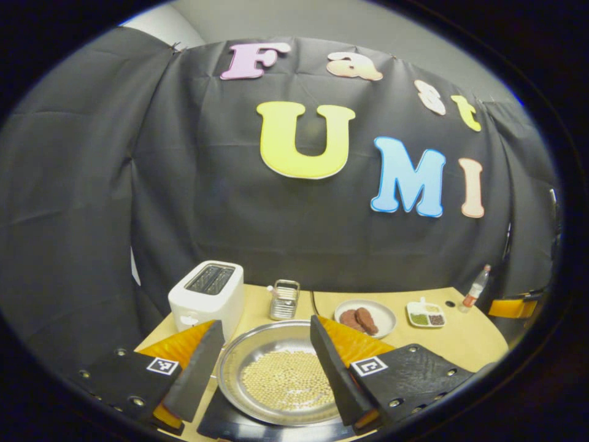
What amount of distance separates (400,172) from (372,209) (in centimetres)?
21.4

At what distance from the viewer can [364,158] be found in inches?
26.52

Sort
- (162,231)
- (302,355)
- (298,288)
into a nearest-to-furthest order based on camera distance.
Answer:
(302,355) → (298,288) → (162,231)

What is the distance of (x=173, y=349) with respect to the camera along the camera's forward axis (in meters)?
0.076

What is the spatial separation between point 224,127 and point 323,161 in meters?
0.398

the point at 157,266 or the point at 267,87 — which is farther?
the point at 157,266

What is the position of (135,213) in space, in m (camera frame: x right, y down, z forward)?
(-0.682, -0.044, 0.646)

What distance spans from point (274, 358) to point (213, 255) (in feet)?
1.735

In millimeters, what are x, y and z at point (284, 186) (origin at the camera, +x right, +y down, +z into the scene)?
(-32, -141, 691)

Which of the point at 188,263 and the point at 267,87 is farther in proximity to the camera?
the point at 188,263

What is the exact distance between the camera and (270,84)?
1.988 ft

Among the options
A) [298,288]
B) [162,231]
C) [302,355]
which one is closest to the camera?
[302,355]

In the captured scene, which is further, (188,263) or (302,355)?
(188,263)

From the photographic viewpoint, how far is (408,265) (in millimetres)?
766

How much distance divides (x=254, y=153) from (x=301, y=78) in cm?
43.1

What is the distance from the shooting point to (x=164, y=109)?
58.5 cm

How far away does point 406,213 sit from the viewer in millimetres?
718

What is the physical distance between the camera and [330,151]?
0.658m

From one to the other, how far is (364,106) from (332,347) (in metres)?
0.848

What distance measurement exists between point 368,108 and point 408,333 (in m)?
0.941

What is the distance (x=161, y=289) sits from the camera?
73.1cm

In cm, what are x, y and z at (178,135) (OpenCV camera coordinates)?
(-45.4, -40.4, 62.4)

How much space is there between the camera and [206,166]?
66.2 centimetres
